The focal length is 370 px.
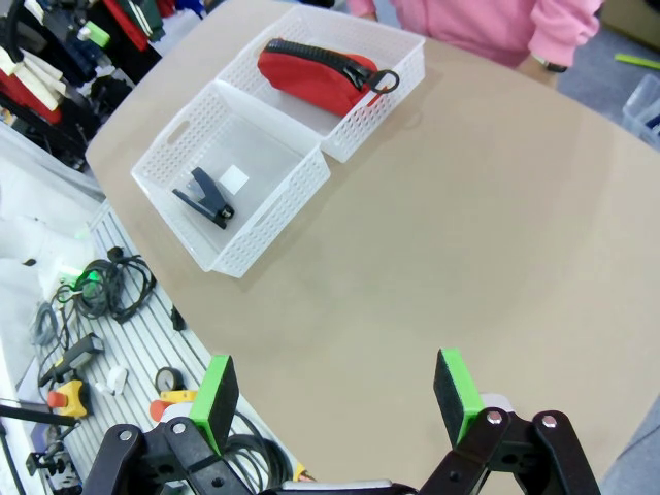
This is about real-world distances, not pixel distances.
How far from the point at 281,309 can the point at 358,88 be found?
303mm

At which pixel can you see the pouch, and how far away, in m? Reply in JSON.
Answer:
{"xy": [317, 73], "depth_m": 0.479}

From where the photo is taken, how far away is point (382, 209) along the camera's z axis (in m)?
0.464

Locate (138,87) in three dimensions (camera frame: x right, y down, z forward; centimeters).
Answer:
(-50.6, -44.3, 83.3)

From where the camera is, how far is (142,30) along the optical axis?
1438mm

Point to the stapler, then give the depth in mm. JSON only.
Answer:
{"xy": [203, 200], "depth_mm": 541}

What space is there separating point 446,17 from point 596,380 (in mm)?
592

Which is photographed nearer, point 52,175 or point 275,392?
point 275,392

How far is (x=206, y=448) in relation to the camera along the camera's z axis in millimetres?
88

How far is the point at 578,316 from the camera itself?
33.9cm

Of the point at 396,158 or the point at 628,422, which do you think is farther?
the point at 396,158

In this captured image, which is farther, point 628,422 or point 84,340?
point 84,340

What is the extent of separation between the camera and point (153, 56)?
166.3 centimetres

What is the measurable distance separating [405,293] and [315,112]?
320 millimetres

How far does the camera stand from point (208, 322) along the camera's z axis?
497 millimetres

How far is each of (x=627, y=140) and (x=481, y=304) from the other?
313 millimetres

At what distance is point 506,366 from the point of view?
35.2cm

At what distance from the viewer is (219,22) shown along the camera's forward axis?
809 mm

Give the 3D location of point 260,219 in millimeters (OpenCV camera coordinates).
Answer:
(-84, -43, 446)
